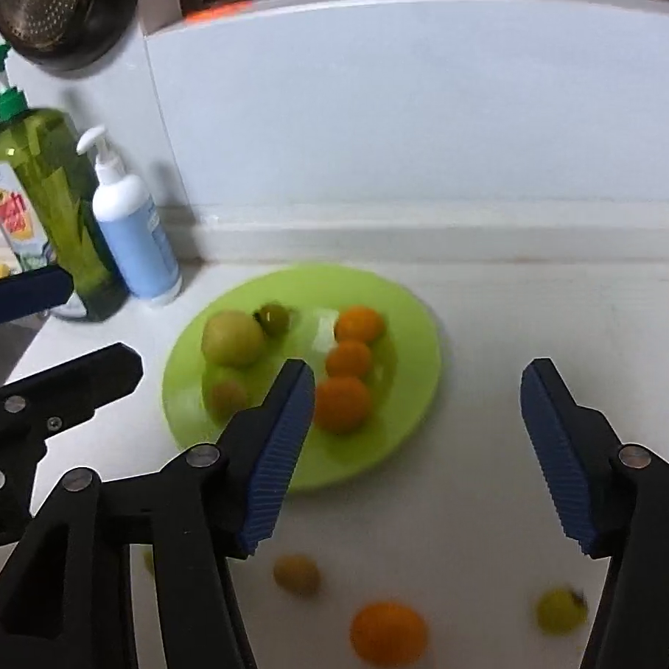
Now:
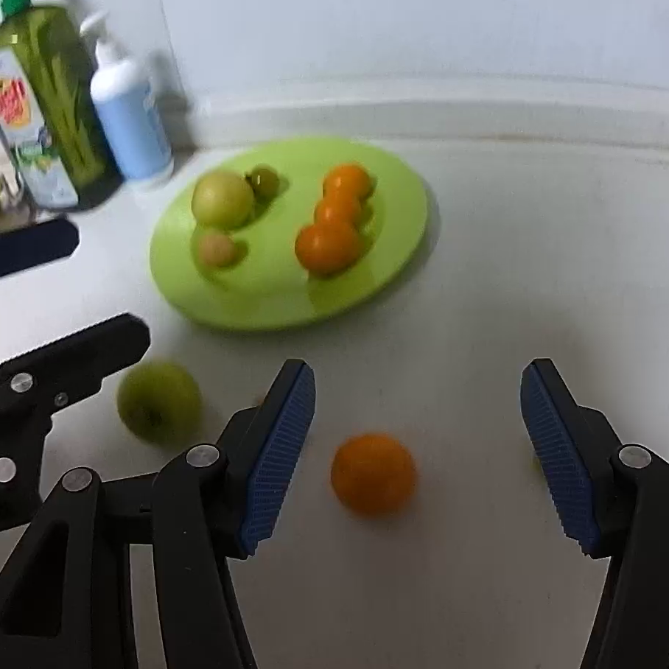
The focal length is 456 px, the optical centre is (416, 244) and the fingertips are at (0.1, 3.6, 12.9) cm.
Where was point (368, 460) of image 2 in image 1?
[383, 628]
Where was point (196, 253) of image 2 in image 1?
[207, 393]
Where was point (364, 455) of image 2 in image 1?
[379, 623]
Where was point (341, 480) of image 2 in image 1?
[358, 640]
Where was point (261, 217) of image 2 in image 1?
[272, 353]
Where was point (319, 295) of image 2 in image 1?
[333, 452]
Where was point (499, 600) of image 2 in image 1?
out of view
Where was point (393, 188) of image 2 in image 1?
[404, 331]
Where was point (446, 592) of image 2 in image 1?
out of view
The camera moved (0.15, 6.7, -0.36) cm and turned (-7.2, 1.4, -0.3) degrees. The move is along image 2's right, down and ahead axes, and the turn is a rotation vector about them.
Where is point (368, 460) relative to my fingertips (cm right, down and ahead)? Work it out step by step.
Match in image 1: (383, 628)
Lens distortion: too large to triangulate
Depth by eye: about 18.3 cm
Right of the camera: about -2.1 cm
Down from the camera: about 9.5 cm
Offset = (right, down, depth) - fingertips = (-2.1, 9.5, 18.3) - (0.1, 3.6, 12.9) = (-2.2, 5.9, 5.4) cm
Between the fingers? no
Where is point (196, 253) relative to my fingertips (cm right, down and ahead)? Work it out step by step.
Match in image 1: (207, 393)
Lens distortion: too large to triangulate
Depth by eye: about 32.2 cm
Right of the camera: about -17.0 cm
Down from the camera: about 0.7 cm
Offset = (right, down, depth) - fingertips = (-17.0, 0.7, 32.2) - (0.1, 3.6, 12.9) = (-17.1, -2.9, 19.3) cm
Between the fingers? no
